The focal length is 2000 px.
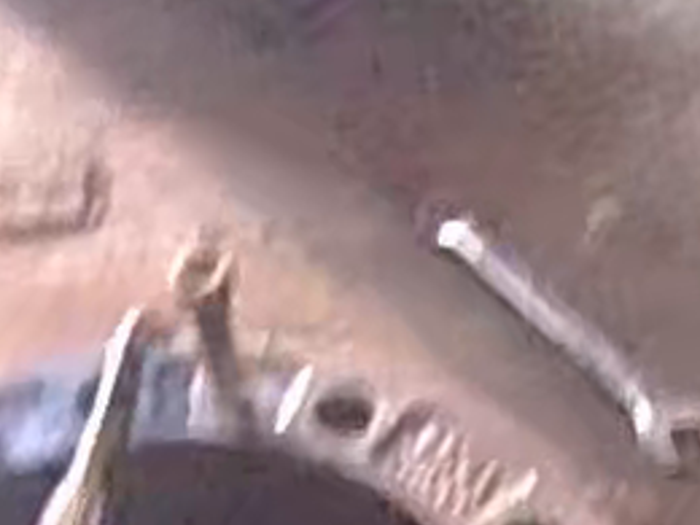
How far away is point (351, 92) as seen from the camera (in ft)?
4.53

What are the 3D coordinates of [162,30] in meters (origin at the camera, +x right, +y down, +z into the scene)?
(-0.135, -0.166, 1.443)

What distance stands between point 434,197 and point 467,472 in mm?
521

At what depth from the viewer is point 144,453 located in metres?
0.83

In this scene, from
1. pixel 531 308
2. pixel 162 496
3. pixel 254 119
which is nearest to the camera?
pixel 162 496

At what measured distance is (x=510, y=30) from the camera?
1409mm

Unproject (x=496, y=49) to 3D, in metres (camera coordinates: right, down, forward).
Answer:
(0.102, -0.148, 1.401)

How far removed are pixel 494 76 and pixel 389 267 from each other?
8.15 inches

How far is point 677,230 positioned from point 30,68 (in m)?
0.46

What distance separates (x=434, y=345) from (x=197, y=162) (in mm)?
224

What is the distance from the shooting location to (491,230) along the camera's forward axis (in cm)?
130.3

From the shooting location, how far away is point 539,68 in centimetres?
138.9

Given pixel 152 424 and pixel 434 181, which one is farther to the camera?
pixel 434 181

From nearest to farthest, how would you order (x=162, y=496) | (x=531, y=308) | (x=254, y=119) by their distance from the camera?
1. (x=162, y=496)
2. (x=531, y=308)
3. (x=254, y=119)

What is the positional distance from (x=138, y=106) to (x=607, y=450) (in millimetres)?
432

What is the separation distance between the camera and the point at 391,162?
132.9cm

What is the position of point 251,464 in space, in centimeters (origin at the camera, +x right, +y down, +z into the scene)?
(-4.2, 8.6, 84.8)

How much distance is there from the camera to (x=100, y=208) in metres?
1.30

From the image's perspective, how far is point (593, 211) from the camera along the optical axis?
130.9cm

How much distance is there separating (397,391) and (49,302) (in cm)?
48.2

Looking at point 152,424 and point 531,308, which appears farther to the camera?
point 531,308

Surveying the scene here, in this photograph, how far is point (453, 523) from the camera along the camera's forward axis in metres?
0.78

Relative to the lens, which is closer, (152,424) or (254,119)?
(152,424)
